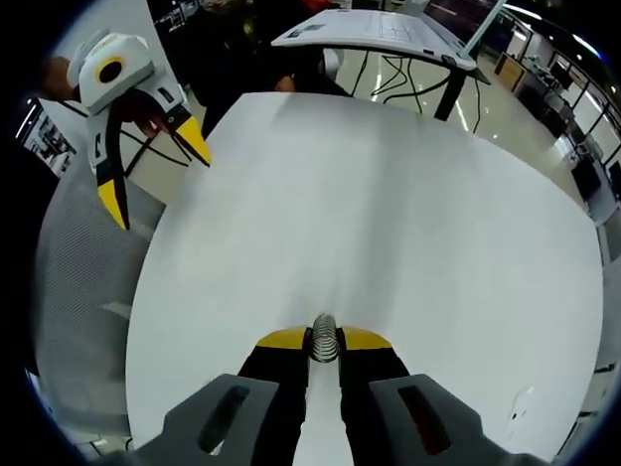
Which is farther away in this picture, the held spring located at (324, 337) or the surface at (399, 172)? the surface at (399, 172)
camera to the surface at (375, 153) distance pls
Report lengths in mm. approximately 265 millimetres
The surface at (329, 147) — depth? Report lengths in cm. approximately 27.2 centimetres
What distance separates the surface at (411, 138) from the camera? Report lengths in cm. approximately 27.7 centimetres
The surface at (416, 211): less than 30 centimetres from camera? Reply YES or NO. YES
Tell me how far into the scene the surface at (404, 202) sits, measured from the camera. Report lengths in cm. approximately 23.4 centimetres
